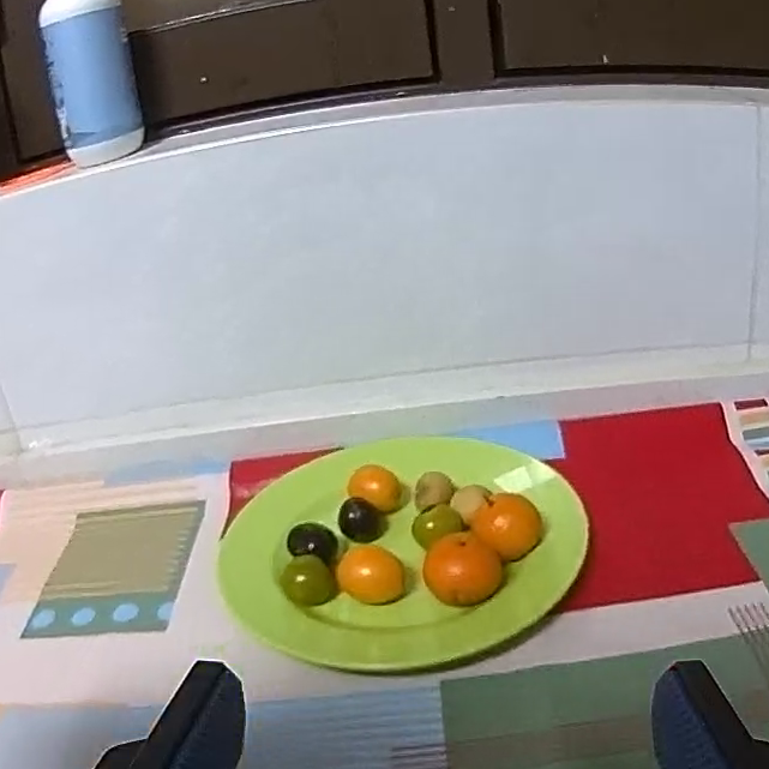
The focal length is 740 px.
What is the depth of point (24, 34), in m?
0.43
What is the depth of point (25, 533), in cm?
50.4
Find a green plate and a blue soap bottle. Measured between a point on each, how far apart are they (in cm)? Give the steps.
Green plate: pixel (413, 634), depth ~ 37.3 cm
Blue soap bottle: pixel (79, 22), depth ~ 37.8 cm
Difference across the image ~ 44.1 cm
Depth difference = 37.8 - 37.3 = 0.5 cm
Total distance = sqrt(difference across the image**2 + depth difference**2) = sqrt(44.1**2 + 0.5**2) = 44.1 cm
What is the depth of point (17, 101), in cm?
45.4
